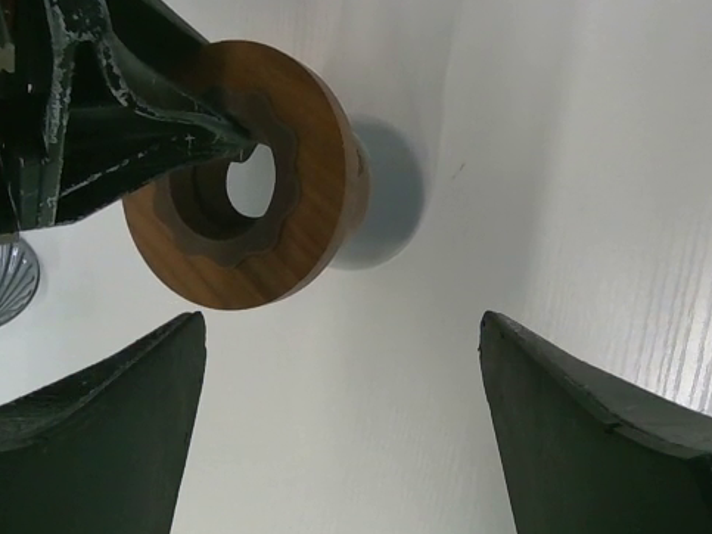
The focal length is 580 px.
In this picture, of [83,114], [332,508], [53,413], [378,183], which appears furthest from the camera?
[332,508]

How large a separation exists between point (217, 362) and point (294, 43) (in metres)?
0.213

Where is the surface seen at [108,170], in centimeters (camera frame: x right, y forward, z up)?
(-8.1, 18.6, 3.2)

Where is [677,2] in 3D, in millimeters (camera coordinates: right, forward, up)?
(156, 278, 129)

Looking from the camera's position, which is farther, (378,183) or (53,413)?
(378,183)

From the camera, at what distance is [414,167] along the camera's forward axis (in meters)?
0.332

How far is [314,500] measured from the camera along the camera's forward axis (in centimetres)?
37.1

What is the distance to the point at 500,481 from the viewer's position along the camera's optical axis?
0.327 meters

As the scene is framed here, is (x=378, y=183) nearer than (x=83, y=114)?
No

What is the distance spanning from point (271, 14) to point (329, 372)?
0.227 m

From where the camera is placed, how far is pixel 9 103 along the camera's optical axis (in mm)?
143

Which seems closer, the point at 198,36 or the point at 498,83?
the point at 198,36

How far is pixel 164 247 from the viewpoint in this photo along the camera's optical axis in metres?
0.223

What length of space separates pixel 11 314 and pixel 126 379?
412mm

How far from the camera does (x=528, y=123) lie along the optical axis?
0.307 metres

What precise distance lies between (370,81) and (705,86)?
17.2 cm

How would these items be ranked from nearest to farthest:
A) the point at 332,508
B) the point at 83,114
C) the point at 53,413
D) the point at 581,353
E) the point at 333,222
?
the point at 53,413 < the point at 83,114 < the point at 333,222 < the point at 581,353 < the point at 332,508

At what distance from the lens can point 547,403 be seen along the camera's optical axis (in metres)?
0.101

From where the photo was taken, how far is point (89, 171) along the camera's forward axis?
0.182m

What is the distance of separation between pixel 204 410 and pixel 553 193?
0.877 feet

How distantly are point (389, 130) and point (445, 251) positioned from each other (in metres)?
0.077

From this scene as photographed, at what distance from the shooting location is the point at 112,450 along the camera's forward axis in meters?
0.091

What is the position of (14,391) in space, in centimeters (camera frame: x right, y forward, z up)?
(-28.1, 46.6, -10.2)
